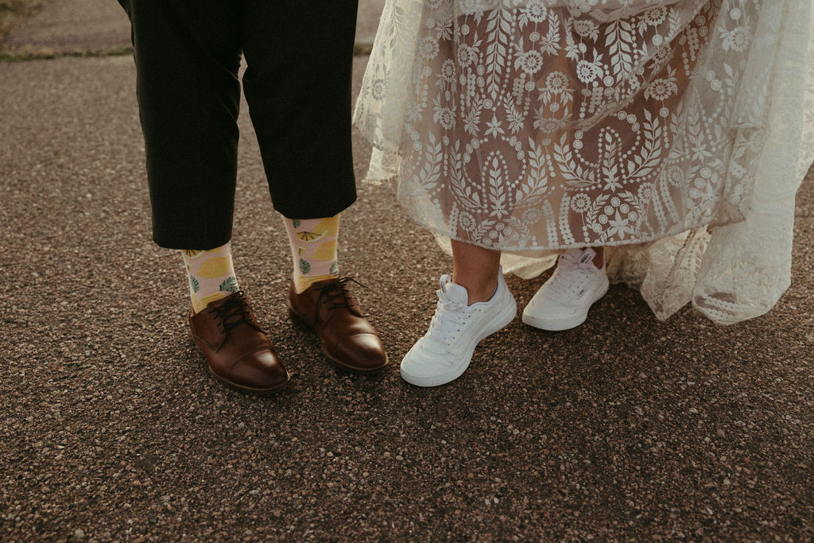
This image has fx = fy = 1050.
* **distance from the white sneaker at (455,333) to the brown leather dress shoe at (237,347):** 0.34 m
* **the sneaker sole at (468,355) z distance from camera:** 1.66 m
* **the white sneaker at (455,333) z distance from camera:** 1.65 m
